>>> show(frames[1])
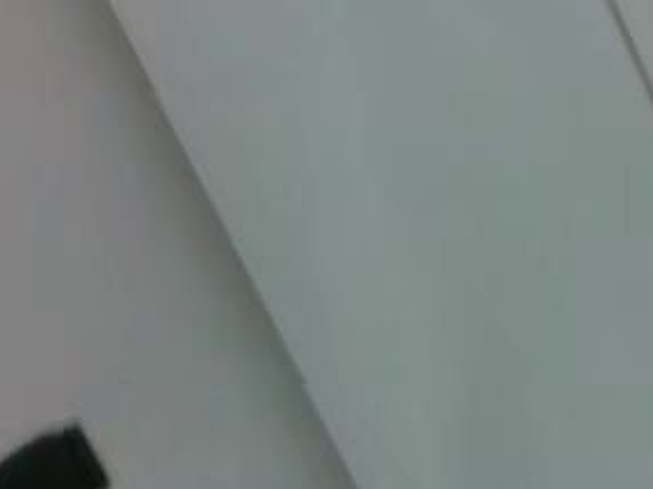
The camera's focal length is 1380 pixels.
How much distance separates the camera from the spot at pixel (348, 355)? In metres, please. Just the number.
0.859
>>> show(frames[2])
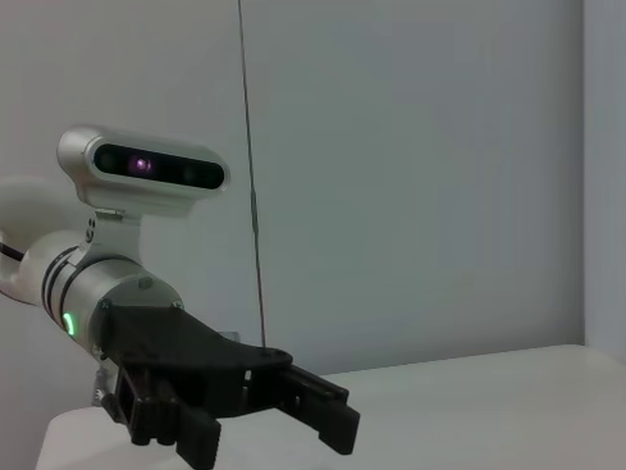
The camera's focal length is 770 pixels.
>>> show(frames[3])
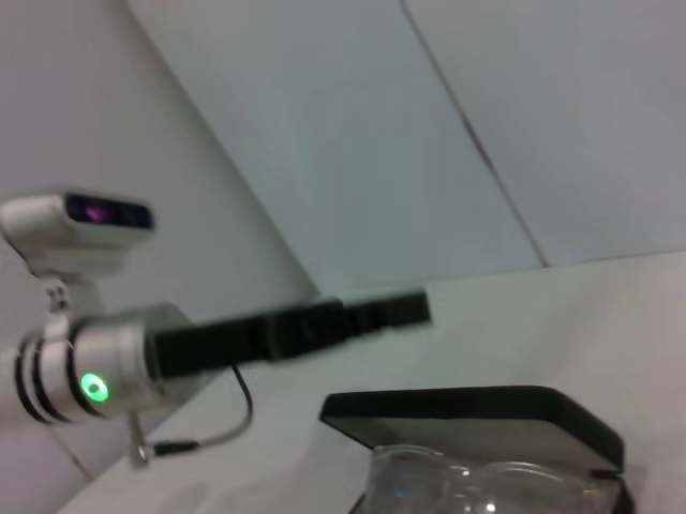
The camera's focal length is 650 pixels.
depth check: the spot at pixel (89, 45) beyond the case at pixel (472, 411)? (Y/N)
Y.
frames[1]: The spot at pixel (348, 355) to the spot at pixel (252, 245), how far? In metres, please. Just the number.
0.099
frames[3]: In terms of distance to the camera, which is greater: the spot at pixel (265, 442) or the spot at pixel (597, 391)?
spot at pixel (265, 442)
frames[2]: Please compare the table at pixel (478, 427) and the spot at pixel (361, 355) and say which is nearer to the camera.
table at pixel (478, 427)
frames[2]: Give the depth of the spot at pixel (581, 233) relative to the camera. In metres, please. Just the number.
0.917
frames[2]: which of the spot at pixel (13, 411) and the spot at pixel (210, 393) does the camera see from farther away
spot at pixel (13, 411)
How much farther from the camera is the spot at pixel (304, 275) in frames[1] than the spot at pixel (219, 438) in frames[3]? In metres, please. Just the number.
0.201
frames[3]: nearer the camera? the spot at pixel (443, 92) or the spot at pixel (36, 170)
spot at pixel (443, 92)
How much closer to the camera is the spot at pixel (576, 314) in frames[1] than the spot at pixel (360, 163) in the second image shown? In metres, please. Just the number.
0.200
